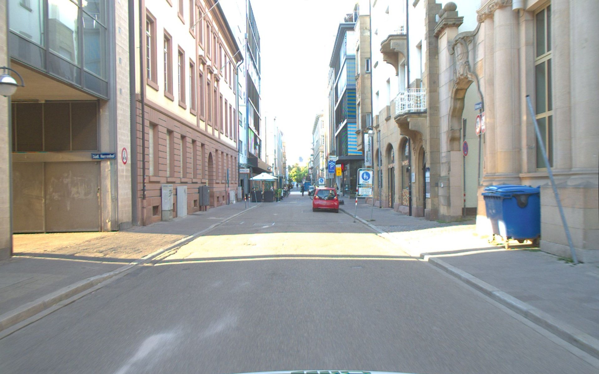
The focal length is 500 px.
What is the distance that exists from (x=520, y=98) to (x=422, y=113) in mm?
7863

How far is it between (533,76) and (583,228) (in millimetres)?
4736

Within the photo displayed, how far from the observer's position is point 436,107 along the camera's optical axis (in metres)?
20.0

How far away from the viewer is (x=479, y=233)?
14.2m

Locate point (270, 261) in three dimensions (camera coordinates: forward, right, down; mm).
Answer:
(10654, -710, 1569)

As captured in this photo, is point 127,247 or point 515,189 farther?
point 127,247

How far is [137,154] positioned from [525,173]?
13.5 m

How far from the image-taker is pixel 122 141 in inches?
684

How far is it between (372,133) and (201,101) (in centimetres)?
1114

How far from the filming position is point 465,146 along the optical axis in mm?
19330

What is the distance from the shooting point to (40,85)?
559 inches

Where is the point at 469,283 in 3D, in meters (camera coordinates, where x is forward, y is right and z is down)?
(8.39, 2.75, 1.59)

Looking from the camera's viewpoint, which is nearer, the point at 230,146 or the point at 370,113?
the point at 370,113

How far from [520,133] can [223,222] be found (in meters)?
14.2

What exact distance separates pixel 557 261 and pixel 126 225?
44.8 ft

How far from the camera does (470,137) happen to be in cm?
2010

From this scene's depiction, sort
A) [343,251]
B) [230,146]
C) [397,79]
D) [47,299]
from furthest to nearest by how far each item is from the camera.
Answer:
[230,146]
[397,79]
[343,251]
[47,299]

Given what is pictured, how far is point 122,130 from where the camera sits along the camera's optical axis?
17.4 meters

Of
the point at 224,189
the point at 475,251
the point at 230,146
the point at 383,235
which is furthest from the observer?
the point at 230,146

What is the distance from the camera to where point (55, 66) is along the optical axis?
13.3 m

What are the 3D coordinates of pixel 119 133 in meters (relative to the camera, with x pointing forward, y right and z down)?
(17.02, -6.26, -1.62)

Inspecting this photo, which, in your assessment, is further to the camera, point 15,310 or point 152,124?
point 152,124

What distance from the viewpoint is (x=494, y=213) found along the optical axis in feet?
38.1
